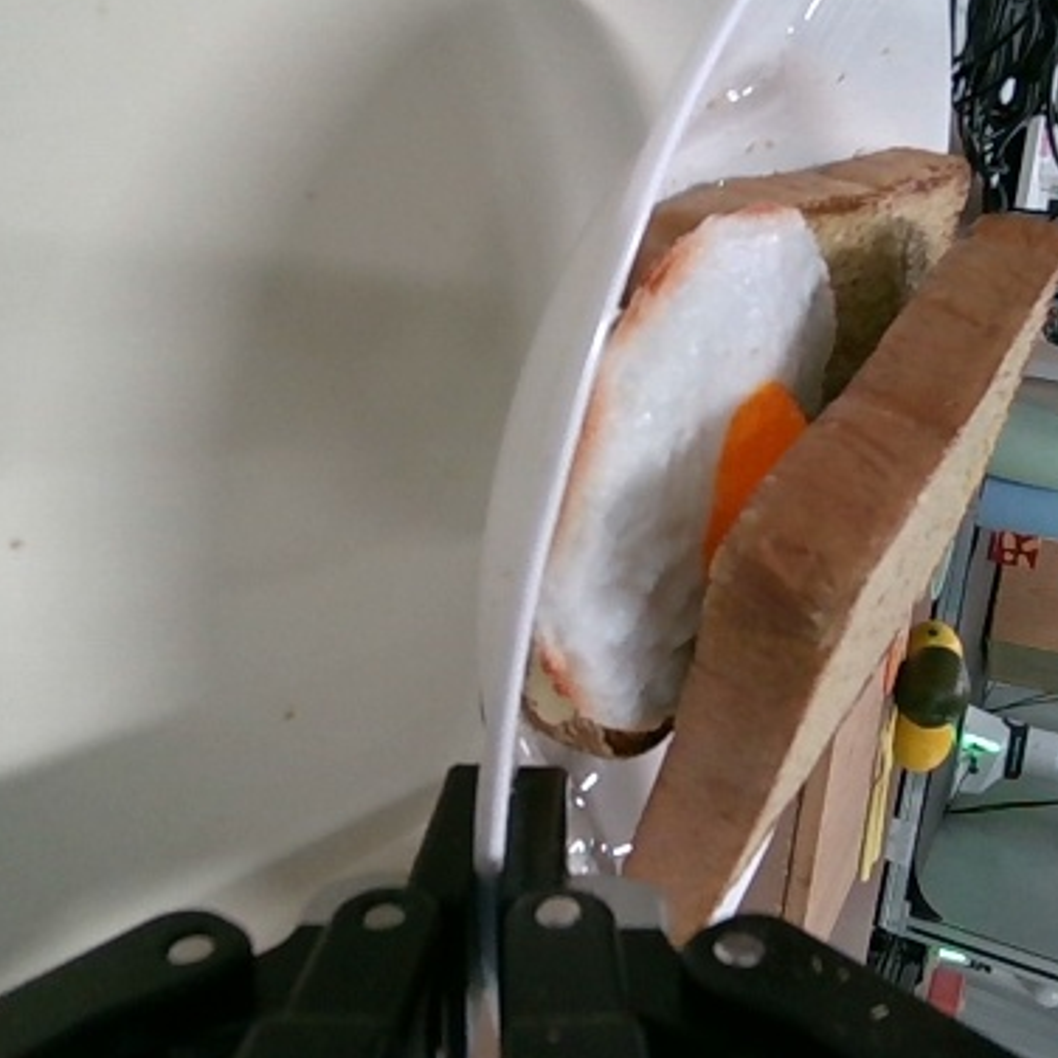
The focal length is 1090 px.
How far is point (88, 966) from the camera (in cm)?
10.8
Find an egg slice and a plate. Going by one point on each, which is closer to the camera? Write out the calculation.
Egg slice: pixel (718, 341), depth ≈ 16.5 cm
Plate: pixel (820, 66), depth ≈ 20.3 cm
Compare the depths: 16.5 < 20.3
Closer to the camera: egg slice
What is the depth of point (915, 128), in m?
0.23
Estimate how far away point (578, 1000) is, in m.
0.10
